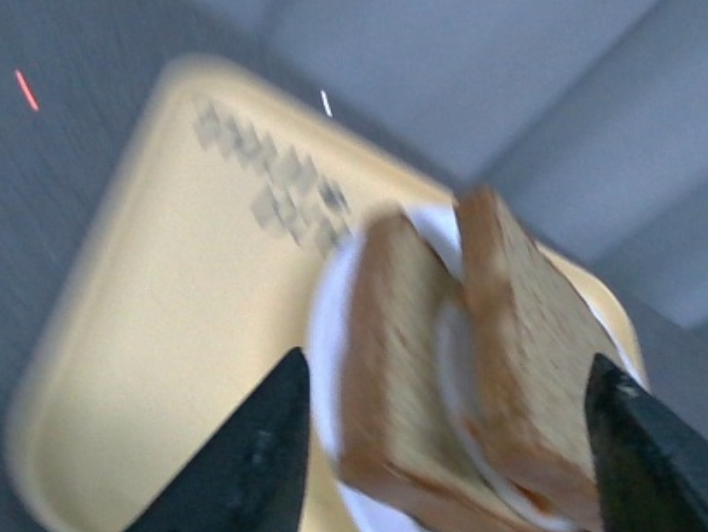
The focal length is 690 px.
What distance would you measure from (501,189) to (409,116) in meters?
0.08

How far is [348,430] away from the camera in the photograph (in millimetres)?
227

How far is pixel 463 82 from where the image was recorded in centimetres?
38.6

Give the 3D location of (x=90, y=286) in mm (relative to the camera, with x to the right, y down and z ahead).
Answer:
(-92, 7, 246)

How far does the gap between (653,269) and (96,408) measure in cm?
38.7

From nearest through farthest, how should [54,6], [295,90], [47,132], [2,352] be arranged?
1. [2,352]
2. [47,132]
3. [54,6]
4. [295,90]

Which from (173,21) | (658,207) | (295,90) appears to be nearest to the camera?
(173,21)

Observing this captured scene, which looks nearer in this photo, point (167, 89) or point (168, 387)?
point (168, 387)

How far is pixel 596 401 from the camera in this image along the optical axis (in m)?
0.10

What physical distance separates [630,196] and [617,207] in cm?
1.1

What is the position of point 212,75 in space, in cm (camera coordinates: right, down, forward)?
(-6.9, -9.3, 33.7)

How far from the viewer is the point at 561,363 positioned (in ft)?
0.84

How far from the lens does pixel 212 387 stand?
25.6 cm

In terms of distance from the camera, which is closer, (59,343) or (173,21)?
(59,343)

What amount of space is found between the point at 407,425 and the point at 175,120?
172 mm

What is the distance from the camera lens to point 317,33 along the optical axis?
15.10 inches

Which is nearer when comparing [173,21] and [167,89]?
[167,89]

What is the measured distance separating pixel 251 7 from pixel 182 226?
0.16 meters

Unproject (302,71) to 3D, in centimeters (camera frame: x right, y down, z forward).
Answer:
(-3.0, -11.1, 39.4)

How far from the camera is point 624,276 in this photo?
0.48 meters

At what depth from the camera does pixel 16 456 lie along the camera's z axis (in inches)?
8.05

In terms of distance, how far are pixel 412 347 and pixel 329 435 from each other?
4.6 centimetres

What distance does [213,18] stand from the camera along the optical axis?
36.5 centimetres
